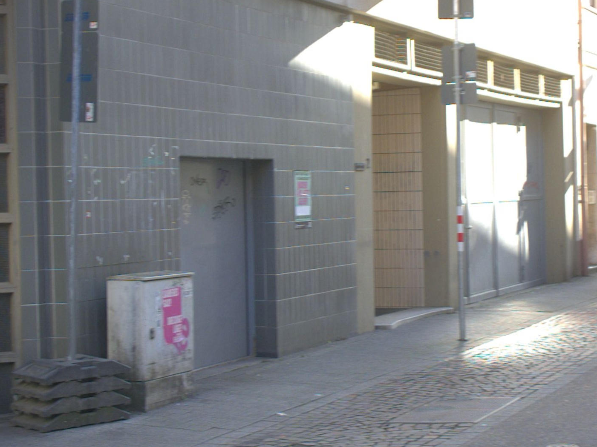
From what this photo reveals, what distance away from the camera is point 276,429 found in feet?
34.3

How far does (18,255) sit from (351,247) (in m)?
5.68

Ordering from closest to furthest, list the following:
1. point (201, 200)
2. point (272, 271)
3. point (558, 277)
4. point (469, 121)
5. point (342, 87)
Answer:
point (201, 200)
point (272, 271)
point (342, 87)
point (469, 121)
point (558, 277)

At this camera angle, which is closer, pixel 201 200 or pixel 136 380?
pixel 136 380

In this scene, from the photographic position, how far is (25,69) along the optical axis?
10560mm

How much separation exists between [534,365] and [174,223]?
3.75 m

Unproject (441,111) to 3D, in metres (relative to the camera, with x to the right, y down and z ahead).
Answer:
(1.87, -1.46, 19.20)

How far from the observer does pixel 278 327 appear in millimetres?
14123

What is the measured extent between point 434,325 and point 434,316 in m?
0.64

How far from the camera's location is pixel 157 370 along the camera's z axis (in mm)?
10889

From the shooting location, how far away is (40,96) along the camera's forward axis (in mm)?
10577

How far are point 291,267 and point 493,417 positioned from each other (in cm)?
417

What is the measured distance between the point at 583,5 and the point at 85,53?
16593 millimetres

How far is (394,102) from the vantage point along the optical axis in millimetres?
19416

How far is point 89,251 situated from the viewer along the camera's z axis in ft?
35.2

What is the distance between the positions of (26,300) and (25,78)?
5.27ft

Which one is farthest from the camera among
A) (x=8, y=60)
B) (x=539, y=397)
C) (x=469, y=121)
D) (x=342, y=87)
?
(x=469, y=121)

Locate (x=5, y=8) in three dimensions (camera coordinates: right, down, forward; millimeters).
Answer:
(-2121, -1554, 10553)

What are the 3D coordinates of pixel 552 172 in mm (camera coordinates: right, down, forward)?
(4384, -870, 25323)

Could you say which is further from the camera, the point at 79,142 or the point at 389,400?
the point at 389,400

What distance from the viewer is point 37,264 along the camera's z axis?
10.6 m

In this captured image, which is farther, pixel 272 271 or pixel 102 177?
pixel 272 271

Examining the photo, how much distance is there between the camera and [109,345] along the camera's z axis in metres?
11.1
